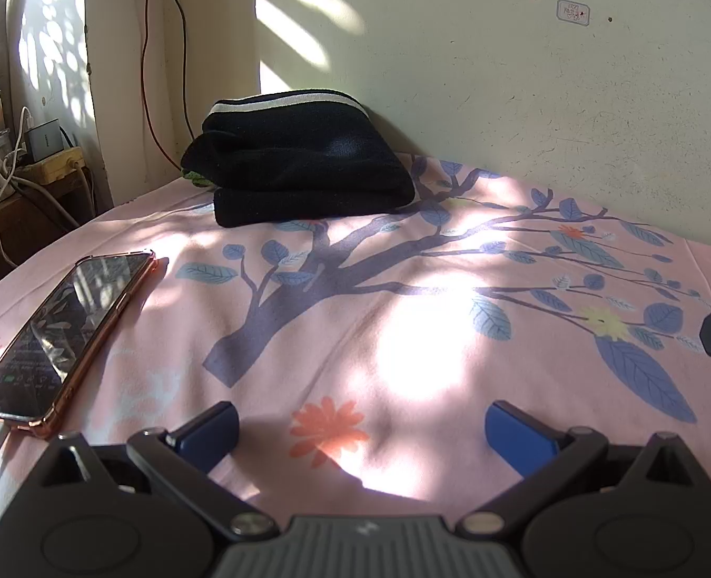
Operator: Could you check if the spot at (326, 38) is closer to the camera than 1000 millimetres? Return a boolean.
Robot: true
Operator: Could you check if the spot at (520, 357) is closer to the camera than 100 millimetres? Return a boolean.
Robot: false
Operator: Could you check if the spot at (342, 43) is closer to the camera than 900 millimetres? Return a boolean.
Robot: true
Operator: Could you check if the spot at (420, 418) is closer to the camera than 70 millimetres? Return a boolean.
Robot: false
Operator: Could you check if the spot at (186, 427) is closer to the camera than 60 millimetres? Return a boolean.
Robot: false
